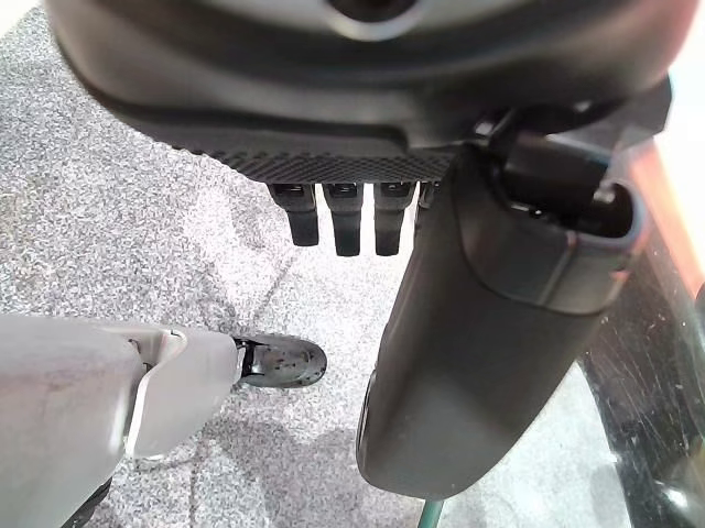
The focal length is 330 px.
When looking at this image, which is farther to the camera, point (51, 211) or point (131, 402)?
point (51, 211)

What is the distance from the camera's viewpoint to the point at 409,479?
8.7 centimetres

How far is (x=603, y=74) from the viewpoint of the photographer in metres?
0.04

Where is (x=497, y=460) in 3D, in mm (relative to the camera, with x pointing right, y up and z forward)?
(30, -42, 76)

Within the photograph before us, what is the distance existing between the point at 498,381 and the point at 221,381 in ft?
0.86

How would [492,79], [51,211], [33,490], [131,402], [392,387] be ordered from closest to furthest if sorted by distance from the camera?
[492,79] → [392,387] → [33,490] → [131,402] → [51,211]

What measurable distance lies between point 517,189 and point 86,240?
1.763 ft

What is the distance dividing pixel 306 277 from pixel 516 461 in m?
0.44

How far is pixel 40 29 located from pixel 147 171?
281 mm

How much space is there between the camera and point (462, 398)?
65 mm

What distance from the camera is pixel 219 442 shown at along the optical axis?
42.5cm

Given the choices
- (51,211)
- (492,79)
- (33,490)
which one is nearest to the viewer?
(492,79)

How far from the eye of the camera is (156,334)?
18.5 centimetres

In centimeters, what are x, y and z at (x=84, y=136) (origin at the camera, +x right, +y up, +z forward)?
(-39.0, 19.4, 45.7)

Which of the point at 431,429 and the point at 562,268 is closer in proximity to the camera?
the point at 562,268

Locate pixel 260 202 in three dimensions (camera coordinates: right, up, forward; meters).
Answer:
(-0.165, 0.115, 0.514)

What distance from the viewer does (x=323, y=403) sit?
0.47m

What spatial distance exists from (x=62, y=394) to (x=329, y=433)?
40.6cm

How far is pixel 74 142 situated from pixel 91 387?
1.644 feet

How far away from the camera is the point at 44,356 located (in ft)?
0.34

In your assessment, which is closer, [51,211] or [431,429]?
[431,429]

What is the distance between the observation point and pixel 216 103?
49 millimetres

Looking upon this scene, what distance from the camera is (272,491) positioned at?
1.405 feet
